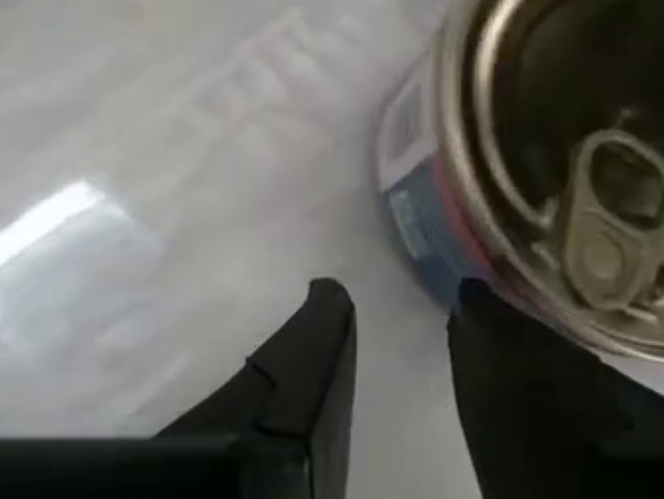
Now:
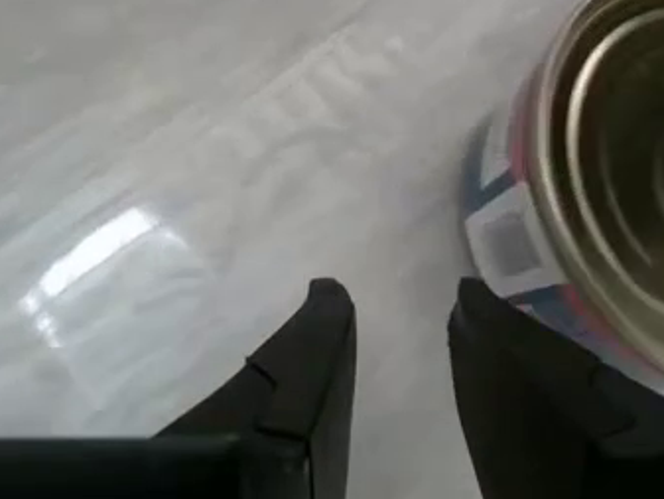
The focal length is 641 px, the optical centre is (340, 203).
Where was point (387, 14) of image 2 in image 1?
out of view
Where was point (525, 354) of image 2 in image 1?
on the gripper
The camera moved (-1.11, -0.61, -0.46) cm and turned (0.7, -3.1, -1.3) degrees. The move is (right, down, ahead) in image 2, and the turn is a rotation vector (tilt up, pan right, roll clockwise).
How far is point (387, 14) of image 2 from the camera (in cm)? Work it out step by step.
Match in image 1: out of view, so can't triangulate
Depth ≈ 16.0 cm
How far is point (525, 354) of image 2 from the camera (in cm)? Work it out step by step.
Match in image 1: it moves with the camera, so can't triangulate
Depth ≈ 7.7 cm
